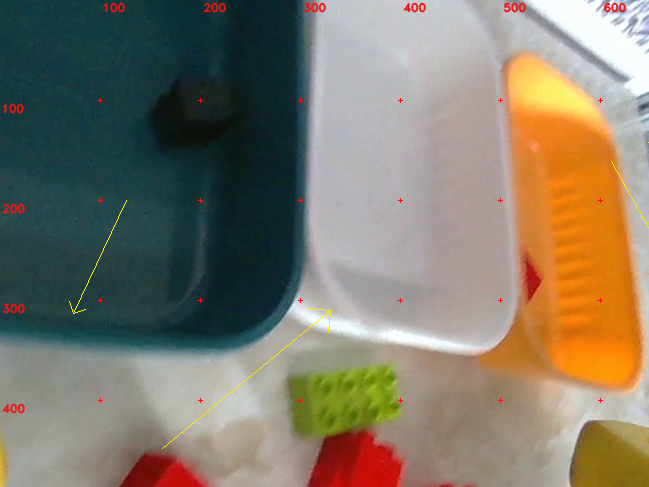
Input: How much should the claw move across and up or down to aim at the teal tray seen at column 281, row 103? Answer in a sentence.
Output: To point right at the teal tray seen at column 281, row 103, I need to shift 3 mm to the left and 8 mm up.
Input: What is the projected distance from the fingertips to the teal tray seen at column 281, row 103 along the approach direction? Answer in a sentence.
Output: Along the tool axis, the teal tray seen at column 281, row 103 sits beyond the tool tip by 213 mm.
